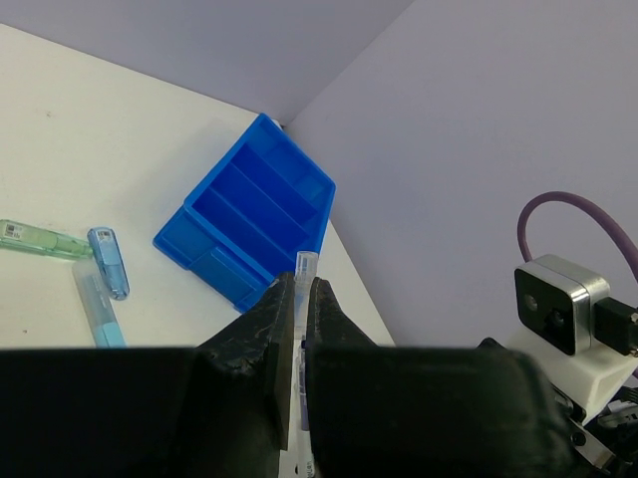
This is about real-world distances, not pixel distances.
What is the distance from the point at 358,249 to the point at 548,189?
386 millimetres

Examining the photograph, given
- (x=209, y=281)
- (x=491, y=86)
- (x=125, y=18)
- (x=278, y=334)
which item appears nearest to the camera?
(x=278, y=334)

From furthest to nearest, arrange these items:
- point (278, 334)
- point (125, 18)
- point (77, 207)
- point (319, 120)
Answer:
point (319, 120)
point (125, 18)
point (77, 207)
point (278, 334)

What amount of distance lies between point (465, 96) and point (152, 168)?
57.5cm

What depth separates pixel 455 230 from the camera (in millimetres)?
758

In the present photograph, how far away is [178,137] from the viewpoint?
24.90 inches

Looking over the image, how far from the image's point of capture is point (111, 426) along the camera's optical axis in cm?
3.0

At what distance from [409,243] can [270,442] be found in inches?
30.07

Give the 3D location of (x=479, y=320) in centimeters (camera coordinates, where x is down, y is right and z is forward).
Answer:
(14.7, 30.4, 73.7)

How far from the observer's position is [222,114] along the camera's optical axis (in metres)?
0.777

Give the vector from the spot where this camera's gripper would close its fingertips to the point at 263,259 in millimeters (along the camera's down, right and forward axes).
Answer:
(8, -76, 430)

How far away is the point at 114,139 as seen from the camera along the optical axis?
1.732 ft

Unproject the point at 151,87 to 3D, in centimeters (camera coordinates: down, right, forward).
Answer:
(-26.0, -28.1, 64.9)

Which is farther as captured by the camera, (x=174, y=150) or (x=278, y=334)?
(x=174, y=150)

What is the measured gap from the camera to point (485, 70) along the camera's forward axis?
0.718 metres

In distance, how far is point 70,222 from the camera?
41.8cm

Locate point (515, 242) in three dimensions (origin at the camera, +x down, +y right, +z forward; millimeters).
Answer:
(0, 353, 699)

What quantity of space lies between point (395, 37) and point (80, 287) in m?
0.754

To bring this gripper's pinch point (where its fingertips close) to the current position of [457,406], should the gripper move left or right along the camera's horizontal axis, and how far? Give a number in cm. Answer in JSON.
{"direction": "right", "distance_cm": 1.7}

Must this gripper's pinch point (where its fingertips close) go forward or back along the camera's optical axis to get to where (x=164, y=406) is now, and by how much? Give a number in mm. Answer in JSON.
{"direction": "back", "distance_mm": 116}

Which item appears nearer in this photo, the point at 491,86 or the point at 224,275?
the point at 224,275

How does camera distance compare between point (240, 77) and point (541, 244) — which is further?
point (240, 77)

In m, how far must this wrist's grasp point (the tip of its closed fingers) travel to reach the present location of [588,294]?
0.145

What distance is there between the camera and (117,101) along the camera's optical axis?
1.874ft

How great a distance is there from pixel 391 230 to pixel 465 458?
2.680 feet

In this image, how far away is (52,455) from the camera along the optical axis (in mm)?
29

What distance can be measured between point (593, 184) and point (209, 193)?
60.5 centimetres
